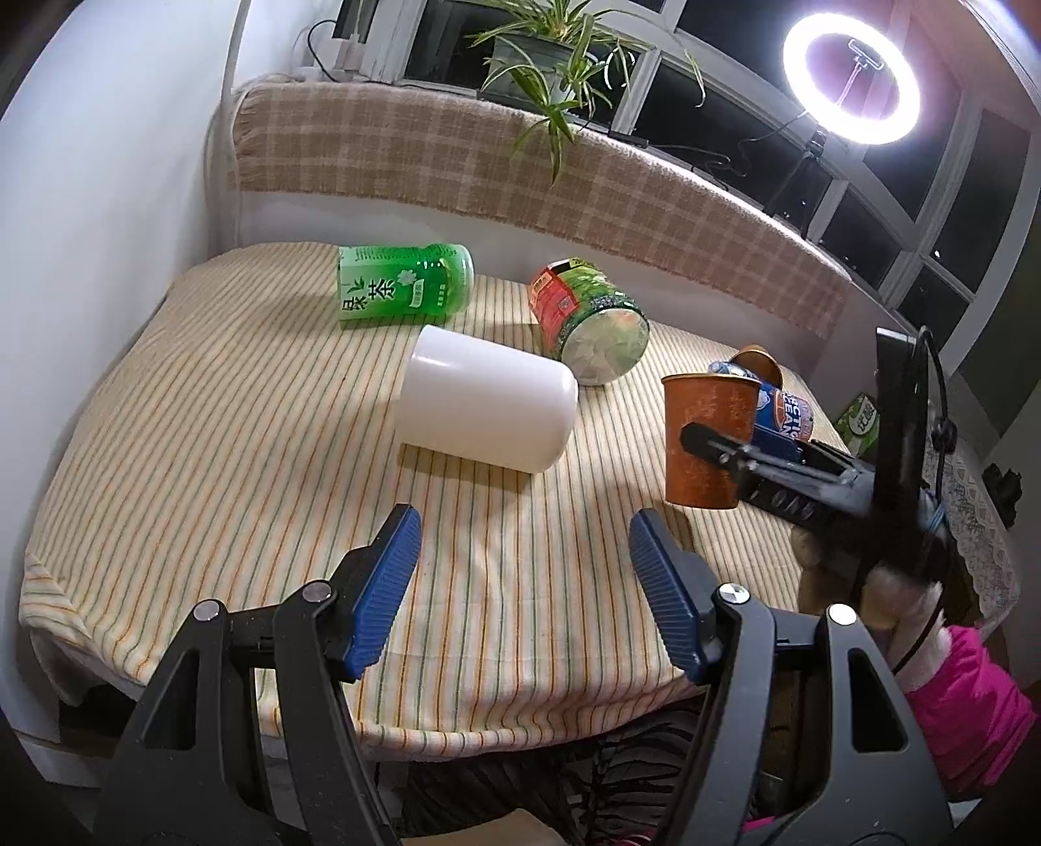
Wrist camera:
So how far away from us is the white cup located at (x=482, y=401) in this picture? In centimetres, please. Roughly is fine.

Maybe 21 centimetres.

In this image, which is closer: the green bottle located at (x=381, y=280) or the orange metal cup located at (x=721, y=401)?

The orange metal cup is in front.

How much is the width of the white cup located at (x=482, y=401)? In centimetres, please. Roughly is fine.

7 centimetres, roughly.

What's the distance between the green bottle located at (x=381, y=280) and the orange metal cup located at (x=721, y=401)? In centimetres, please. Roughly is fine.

I'd say 26 centimetres.

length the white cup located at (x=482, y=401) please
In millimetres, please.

Around 95 millimetres long.

